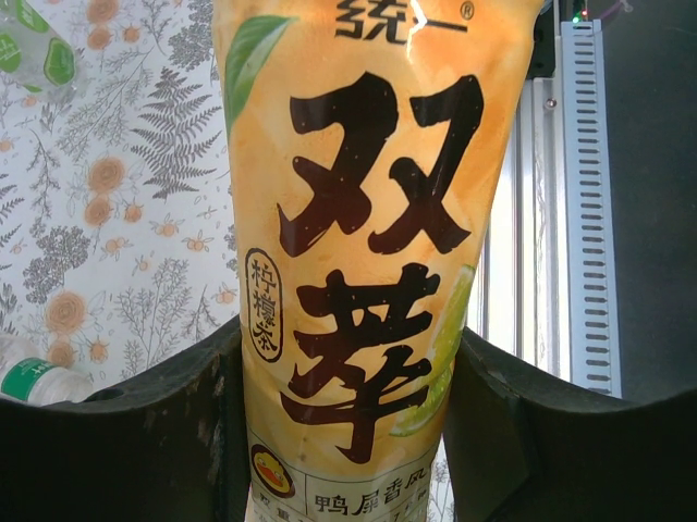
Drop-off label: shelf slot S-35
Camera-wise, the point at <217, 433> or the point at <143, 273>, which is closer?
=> The point at <217, 433>.
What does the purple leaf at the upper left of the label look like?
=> The leaf is green, not purple.
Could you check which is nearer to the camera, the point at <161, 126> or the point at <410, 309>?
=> The point at <410, 309>.
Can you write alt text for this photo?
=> A gripper holds a yellow-orange drink package with large dark Chinese characters above a floral-patterned surface.
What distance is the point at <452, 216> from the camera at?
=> 74 mm.
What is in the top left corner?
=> A clear plastic bottle with a green label.
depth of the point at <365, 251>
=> 72 mm.
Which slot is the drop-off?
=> The drop-off is shelf slot S-35.
